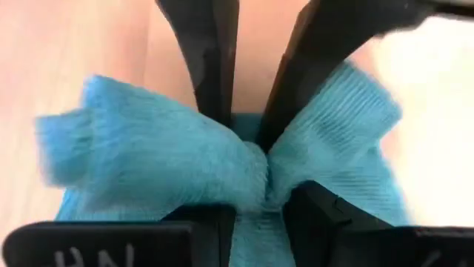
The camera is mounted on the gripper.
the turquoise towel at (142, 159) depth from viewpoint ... 78 mm
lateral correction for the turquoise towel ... left by 42 mm
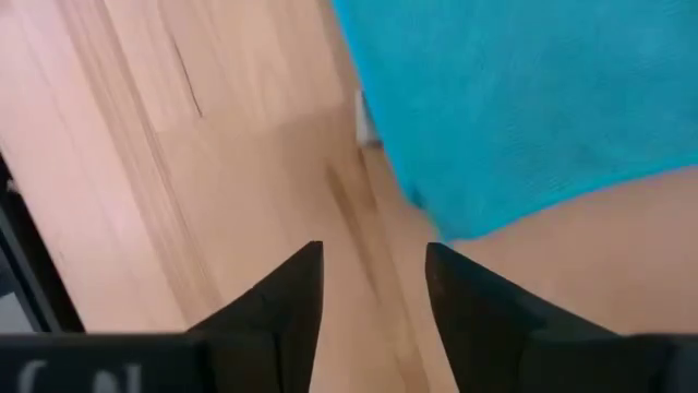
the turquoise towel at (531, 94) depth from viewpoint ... 144 mm
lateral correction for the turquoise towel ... right by 64 mm
